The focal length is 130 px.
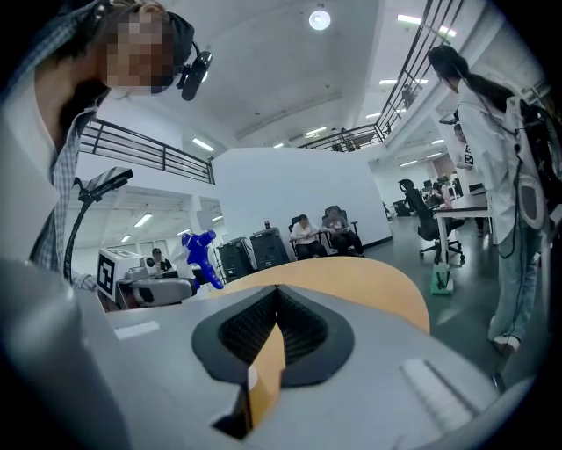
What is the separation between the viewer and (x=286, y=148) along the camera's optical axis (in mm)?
2707

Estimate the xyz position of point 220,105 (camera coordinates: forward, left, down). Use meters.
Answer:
(3.041, 1.840, -3.556)

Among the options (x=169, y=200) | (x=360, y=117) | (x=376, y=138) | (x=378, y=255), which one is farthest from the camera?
(x=360, y=117)

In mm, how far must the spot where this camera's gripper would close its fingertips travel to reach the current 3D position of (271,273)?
707

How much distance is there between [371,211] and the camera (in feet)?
7.548

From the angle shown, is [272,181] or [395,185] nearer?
[272,181]

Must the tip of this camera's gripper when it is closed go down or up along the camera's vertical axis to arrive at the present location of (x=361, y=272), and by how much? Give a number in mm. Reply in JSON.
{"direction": "down", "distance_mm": 130}

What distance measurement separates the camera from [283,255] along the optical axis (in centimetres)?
223.3

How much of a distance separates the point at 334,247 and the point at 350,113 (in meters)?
5.357

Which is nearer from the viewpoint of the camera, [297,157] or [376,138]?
[297,157]

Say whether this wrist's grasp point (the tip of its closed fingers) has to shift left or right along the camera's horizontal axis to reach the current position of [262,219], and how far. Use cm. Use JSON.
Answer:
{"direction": "left", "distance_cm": 37.6}

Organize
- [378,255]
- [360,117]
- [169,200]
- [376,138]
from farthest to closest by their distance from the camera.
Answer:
[360,117] → [376,138] → [169,200] → [378,255]

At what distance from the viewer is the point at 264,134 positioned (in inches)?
196.56

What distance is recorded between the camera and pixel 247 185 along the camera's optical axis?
286.7 centimetres

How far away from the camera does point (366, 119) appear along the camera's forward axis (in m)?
4.391

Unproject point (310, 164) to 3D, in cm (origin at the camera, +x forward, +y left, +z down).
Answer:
(259.5, -60.5, -118.5)

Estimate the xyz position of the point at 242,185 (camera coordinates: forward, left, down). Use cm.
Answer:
(289.5, 87.7, -81.7)

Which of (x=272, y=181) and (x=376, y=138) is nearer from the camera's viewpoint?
(x=272, y=181)

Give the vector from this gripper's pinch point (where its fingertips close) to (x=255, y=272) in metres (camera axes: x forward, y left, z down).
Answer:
(2.391, 0.511, 0.942)

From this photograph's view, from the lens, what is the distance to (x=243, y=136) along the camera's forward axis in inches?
182.16

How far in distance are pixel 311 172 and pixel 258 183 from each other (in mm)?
1144

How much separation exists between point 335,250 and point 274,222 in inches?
50.33

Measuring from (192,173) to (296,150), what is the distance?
248.0 centimetres

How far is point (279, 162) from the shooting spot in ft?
8.946

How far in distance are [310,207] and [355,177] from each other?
113.0cm

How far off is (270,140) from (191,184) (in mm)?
4383

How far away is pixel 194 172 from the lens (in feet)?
9.766
